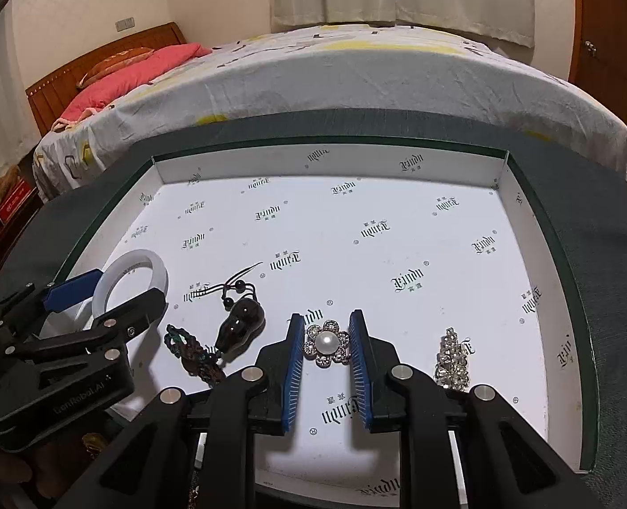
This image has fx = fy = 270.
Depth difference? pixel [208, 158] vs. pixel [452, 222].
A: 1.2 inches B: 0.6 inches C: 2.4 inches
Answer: C: 2.4 inches
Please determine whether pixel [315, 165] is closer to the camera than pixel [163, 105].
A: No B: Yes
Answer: B: Yes
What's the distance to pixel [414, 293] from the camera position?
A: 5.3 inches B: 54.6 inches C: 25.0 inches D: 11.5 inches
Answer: A: 5.3 inches
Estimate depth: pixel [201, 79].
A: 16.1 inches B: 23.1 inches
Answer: A: 16.1 inches
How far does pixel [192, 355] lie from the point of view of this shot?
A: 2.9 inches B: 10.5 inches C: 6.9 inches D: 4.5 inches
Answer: D: 4.5 inches
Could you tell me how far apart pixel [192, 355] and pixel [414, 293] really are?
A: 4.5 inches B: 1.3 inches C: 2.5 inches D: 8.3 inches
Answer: A: 4.5 inches
